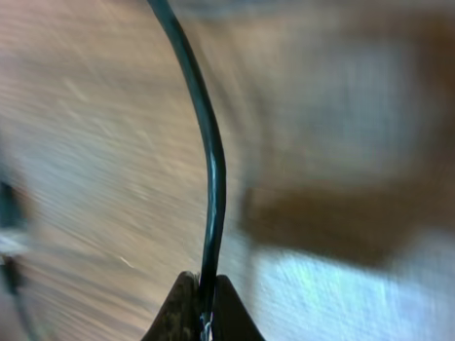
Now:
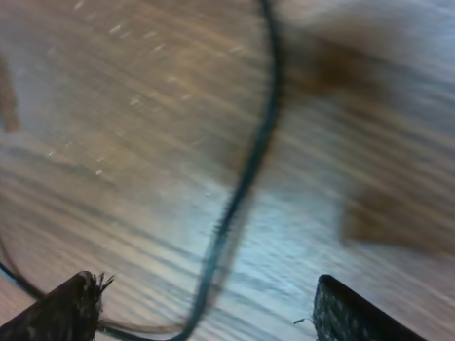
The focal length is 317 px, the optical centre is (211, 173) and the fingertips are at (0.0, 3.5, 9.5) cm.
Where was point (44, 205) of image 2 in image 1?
[88, 295]
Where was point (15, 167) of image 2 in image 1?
[56, 263]
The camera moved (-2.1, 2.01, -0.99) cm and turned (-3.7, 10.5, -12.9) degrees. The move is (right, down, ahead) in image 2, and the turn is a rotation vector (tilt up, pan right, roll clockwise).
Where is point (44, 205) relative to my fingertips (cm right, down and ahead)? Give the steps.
Same point in image 1: (88, 295)
Lens distortion: small
Without the rotation = (88, 295) rotated by (3.7, -10.5, 12.9) degrees = (-6, 244)
Disparity in x = -6 - 44 = -50 px
Pixels from centre = -6 - 211 = -217 px
Depth = (focal length · move right - pixels from centre · move ahead) / disparity = (317 · (-2.1) - (-217) · (-0.99)) / (-50) = (-665.7 - 214.83) / (-50) = -880.53 / (-50) = 17.6 cm
Right of the camera = (x - centre x) · depth / focal length = (44 - 211) · 17.6 / 317 = -9.3 cm
Down from the camera = (y - centre y) · depth / focal length = (205 - 173) · 17.6 / 317 = 1.8 cm
Offset = (right, down, depth) - fingertips = (-9.3, 1.8, 17.6) - (0.0, 3.5, 9.5) = (-9.3, -1.7, 8.1) cm
Is that point where the fingertips would close? no
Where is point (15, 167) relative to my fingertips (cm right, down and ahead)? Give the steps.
Same point in image 1: (56, 263)
Lens distortion: small
Without the rotation = (56, 263) rotated by (3.7, -10.5, 12.9) degrees = (-37, 203)
Disparity in x = -37 - 15 = -52 px
Pixels from centre = -37 - 211 = -248 px
Depth = (focal length · move right - pixels from centre · move ahead) / disparity = (317 · (-2.1) - (-248) · (-0.99)) / (-52) = (-665.7 - 245.52) / (-52) = -911.22 / (-52) = 17.5 cm
Right of the camera = (x - centre x) · depth / focal length = (15 - 211) · 17.5 / 317 = -10.8 cm
Down from the camera = (y - centre y) · depth / focal length = (167 - 173) · 17.5 / 317 = -0.3 cm
Offset = (right, down, depth) - fingertips = (-10.8, -0.3, 17.5) - (0.0, 3.5, 9.5) = (-10.8, -3.8, 8.0) cm
Is that point where the fingertips would close? no
